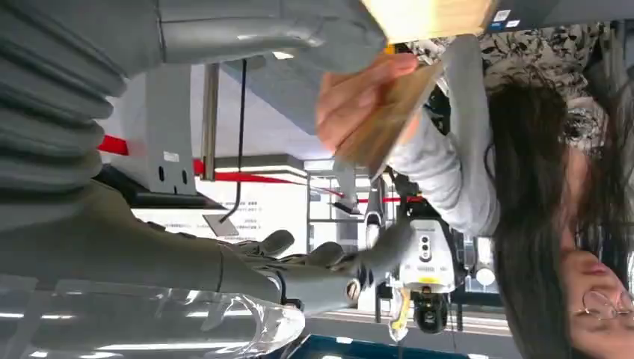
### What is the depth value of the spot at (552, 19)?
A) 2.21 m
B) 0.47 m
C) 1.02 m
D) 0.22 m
B

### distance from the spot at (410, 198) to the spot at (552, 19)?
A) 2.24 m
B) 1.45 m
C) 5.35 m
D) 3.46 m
B

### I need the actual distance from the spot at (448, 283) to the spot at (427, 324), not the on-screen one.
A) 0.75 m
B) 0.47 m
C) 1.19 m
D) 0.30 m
D

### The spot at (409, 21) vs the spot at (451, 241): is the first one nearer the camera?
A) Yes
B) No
A

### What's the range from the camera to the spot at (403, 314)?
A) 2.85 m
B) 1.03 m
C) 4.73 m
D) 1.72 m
D

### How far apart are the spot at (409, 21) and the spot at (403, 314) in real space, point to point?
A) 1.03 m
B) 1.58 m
B

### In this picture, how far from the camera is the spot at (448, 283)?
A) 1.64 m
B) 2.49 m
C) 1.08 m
A

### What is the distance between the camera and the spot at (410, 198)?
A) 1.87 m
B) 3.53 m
A

